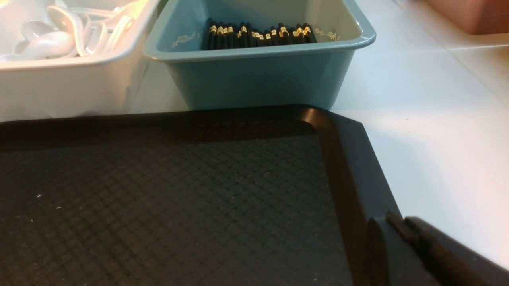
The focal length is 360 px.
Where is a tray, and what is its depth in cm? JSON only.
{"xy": [159, 198], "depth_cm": 31.9}
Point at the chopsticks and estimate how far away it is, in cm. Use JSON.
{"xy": [258, 33], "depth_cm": 57.1}
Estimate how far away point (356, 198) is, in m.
0.284
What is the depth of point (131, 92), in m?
0.437
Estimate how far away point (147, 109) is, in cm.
43.7
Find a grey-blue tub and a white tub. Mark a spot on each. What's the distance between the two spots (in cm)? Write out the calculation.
Grey-blue tub: at (258, 79), depth ≈ 37.9 cm
White tub: at (67, 87), depth ≈ 38.3 cm
Difference in the image plane ≈ 20.2 cm
Depth difference = 38.3 − 37.9 = 0.4 cm
Total distance = √(difference in the image plane² + depth difference²) = √(20.2² + 0.4²) = 20.2 cm
